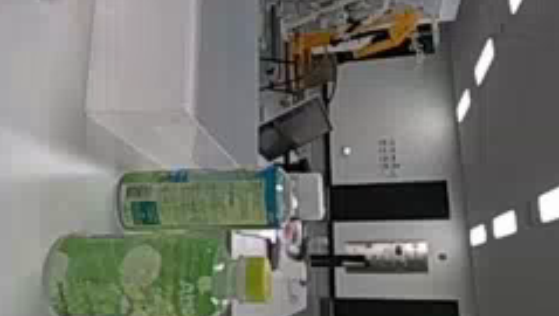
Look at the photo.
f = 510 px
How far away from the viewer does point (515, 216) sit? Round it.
around 19 ft
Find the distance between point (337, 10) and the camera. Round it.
around 17 ft
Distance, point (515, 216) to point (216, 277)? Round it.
around 20 ft
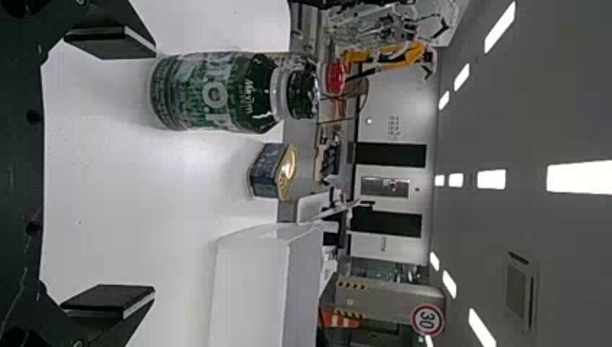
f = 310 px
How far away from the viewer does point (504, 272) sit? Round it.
around 13 ft
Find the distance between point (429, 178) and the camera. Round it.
around 25 ft
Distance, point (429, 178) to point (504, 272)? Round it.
around 13 ft
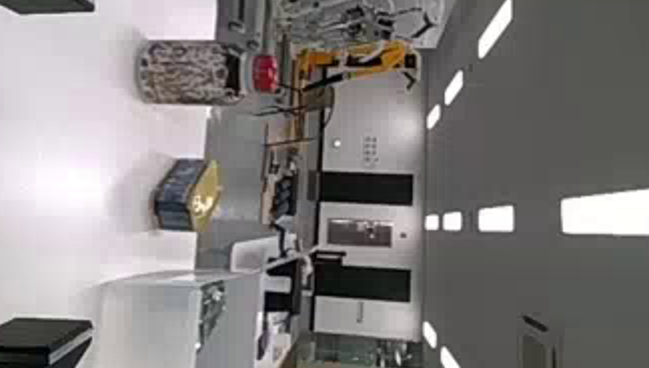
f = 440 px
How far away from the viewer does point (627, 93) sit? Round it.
around 9 ft
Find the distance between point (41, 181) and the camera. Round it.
around 1 ft
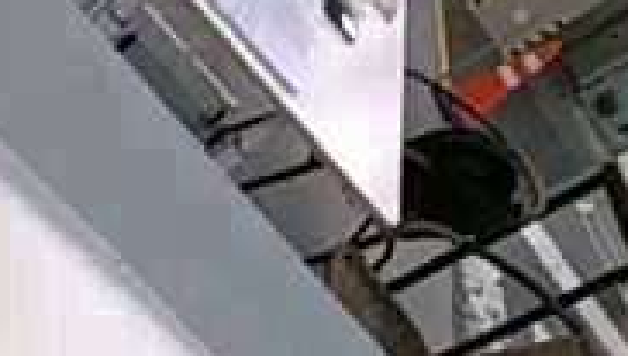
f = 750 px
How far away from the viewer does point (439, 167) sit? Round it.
around 5 ft
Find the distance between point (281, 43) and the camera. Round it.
around 4 ft
